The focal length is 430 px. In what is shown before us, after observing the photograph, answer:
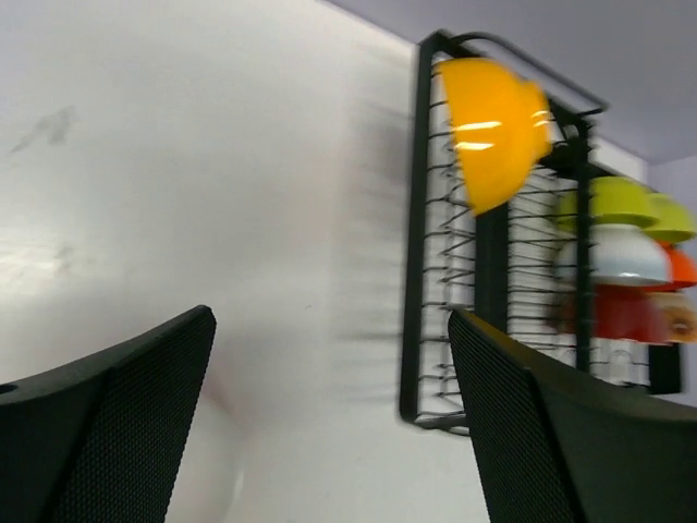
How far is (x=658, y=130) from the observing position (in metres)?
0.637

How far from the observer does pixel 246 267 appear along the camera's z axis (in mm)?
335

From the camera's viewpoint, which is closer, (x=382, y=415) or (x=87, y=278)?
(x=87, y=278)

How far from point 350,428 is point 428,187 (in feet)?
0.750

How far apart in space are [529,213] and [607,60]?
0.185 m

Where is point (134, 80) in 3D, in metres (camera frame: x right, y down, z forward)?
(-0.149, -0.129, 0.296)

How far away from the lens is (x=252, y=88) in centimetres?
34.4

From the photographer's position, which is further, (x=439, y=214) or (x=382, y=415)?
(x=439, y=214)

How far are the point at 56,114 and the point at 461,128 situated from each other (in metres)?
0.258

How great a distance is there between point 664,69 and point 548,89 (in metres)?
0.120

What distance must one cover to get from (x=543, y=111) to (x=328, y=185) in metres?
0.181

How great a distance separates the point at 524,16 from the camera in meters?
0.409

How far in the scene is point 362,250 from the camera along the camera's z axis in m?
0.398

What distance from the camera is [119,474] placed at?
9.0cm

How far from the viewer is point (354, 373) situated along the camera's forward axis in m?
0.386

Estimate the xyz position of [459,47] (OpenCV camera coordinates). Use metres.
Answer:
(0.078, -0.152, 0.296)

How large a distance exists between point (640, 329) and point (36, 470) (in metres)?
0.539

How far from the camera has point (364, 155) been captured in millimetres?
404

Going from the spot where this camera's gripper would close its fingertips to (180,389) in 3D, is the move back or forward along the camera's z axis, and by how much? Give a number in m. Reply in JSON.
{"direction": "back", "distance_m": 0.028}

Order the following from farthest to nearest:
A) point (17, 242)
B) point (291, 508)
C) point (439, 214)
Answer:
point (439, 214)
point (291, 508)
point (17, 242)

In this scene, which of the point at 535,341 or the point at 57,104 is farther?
the point at 535,341

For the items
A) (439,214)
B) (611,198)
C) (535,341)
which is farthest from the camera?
(535,341)

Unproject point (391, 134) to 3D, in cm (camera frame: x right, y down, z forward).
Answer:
(4.4, -12.9, 42.4)

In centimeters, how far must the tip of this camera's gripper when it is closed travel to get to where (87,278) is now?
20.6

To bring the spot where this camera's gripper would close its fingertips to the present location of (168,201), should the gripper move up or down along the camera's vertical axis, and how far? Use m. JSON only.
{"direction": "up", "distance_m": 0.063}

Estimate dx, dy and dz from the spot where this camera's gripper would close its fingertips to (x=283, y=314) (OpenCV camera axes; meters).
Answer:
(-0.046, 0.023, 0.201)

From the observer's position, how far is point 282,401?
34.6 centimetres
